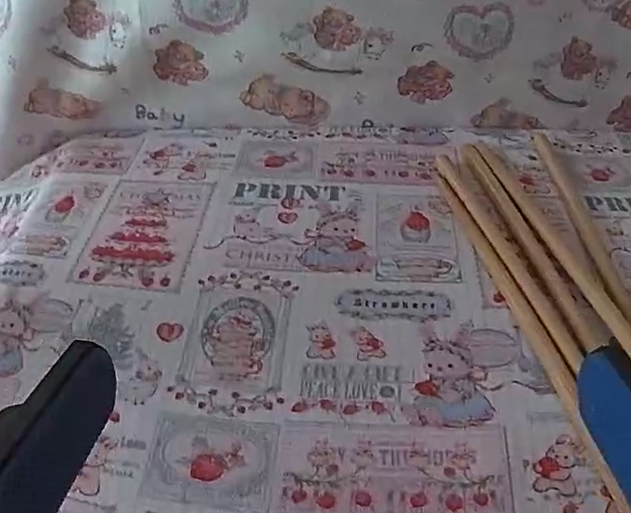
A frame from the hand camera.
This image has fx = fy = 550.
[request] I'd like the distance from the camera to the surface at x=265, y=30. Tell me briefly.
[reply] Along the camera's viewing axis, the surface at x=265, y=30 is 10.0 in out.
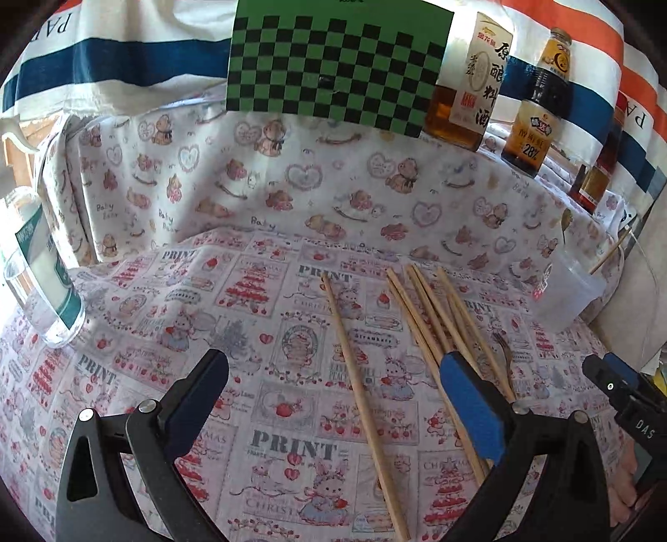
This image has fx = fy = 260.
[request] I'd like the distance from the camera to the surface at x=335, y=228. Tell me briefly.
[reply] Along the camera's viewing axis, the surface at x=335, y=228 is 11.3 in out.
